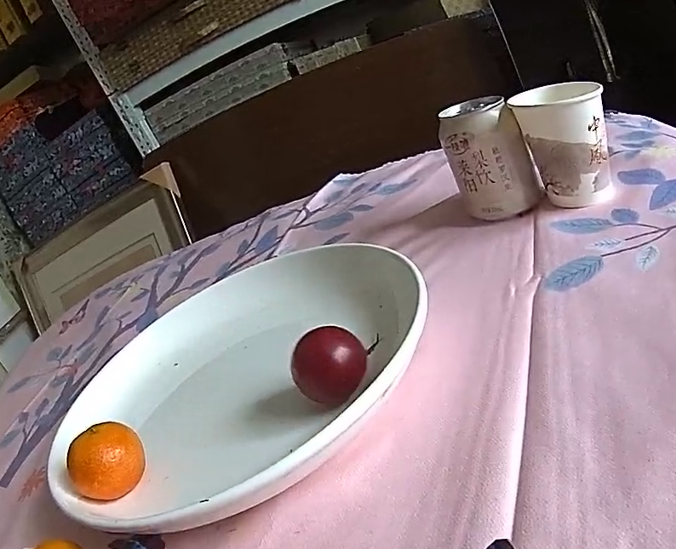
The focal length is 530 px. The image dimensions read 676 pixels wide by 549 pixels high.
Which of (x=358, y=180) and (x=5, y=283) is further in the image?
(x=5, y=283)

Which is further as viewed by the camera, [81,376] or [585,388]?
[81,376]

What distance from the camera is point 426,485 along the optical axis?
0.199m

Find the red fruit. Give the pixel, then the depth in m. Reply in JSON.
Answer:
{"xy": [329, 364], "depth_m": 0.252}

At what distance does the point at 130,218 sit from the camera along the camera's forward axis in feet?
4.320

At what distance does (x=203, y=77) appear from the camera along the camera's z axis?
50.36 inches

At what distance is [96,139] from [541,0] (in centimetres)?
118.6

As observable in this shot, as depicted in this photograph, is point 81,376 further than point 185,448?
Yes

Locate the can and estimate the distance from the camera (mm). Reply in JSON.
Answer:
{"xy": [485, 159], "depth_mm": 375}

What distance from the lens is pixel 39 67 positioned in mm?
1429

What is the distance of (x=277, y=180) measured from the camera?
4.123 ft

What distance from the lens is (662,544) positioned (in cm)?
12.8

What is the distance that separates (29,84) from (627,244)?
5.590 ft

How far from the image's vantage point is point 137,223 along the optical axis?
1315mm

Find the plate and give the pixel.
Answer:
(404, 306)

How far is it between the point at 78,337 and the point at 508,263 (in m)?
0.535

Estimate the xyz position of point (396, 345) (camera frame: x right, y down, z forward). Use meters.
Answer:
(0.031, 0.038, 0.276)

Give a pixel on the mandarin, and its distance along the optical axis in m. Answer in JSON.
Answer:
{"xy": [105, 458], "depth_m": 0.246}

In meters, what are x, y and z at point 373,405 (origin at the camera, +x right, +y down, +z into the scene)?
(0.015, 0.055, 0.216)

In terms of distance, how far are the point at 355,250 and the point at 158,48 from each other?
3.496ft

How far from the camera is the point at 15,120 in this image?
139.4cm
